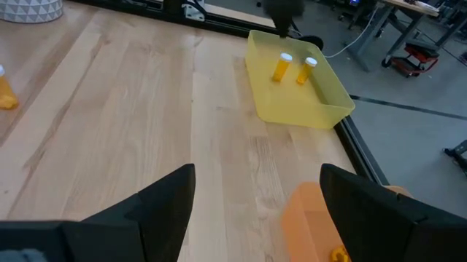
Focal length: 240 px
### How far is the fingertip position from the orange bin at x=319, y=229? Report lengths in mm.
276 mm

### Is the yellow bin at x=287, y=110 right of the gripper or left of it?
Right

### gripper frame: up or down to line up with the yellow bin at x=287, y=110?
Down

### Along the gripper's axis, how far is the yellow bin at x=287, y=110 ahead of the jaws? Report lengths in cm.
33 cm

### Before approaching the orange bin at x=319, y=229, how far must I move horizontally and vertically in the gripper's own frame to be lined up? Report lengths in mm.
Right 110 mm, then down 190 mm

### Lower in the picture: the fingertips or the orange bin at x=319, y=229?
The orange bin at x=319, y=229

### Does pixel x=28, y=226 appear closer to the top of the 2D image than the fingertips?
No

